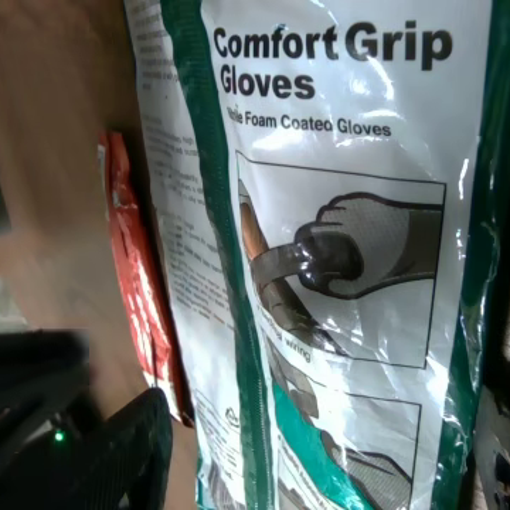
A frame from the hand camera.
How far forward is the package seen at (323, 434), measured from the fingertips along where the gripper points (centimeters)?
1.0 centimeters
